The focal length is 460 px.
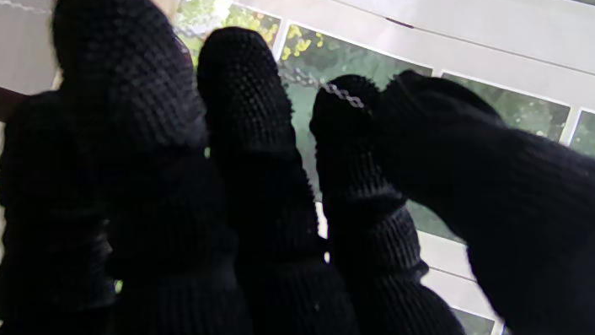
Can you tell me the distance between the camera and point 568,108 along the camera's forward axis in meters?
0.63

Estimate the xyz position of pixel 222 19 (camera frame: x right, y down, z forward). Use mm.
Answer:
(-101, -197, 592)

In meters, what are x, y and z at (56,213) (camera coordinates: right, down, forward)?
(-0.046, 0.009, 0.086)

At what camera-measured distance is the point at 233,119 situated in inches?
3.81

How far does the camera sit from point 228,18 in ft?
1.95

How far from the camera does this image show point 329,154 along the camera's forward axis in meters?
0.11

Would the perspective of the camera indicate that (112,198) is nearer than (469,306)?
Yes

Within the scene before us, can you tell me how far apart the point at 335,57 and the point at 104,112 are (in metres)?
0.59

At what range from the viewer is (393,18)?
636 mm

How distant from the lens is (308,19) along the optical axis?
0.62 m

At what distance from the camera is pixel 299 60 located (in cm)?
62.2

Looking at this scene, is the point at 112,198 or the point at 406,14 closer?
the point at 112,198

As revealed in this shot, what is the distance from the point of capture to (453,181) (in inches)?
3.00

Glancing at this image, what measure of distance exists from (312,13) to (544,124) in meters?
0.35

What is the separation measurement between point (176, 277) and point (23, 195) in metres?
0.04

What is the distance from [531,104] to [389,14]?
0.23 m

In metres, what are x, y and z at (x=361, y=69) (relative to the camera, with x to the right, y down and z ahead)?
(0.089, -0.138, 0.638)

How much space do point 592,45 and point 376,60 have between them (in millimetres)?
286

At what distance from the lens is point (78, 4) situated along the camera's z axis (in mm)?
68

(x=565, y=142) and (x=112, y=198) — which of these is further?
(x=565, y=142)
